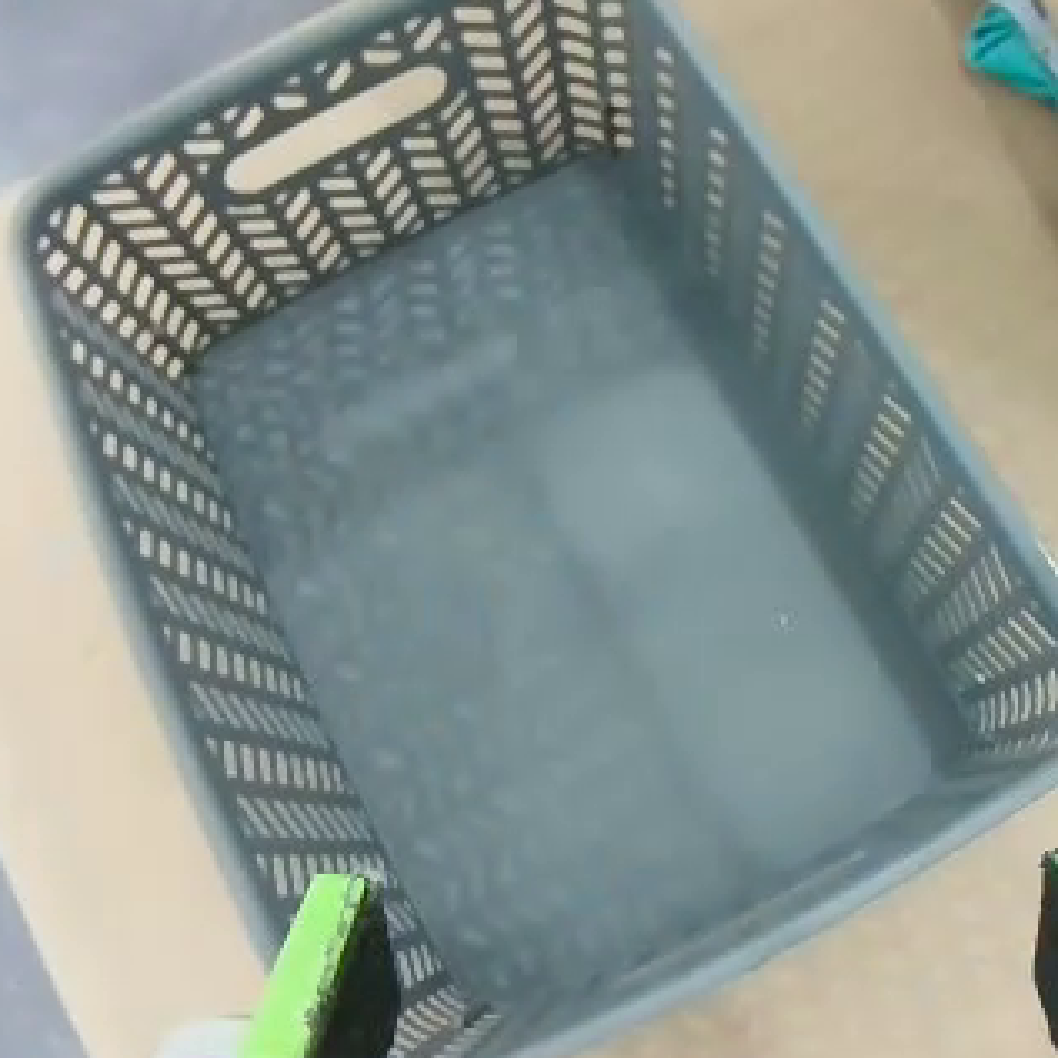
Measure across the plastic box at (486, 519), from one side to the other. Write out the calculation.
True span ~ 22.1 cm
Edges: (157, 704), (870, 304)
Span in the image = sqrt((870 - 157)**2 + (704 - 304)**2) = 818 px
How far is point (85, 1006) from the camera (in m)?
0.38
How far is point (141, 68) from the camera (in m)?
1.58
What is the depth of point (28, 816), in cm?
40.8
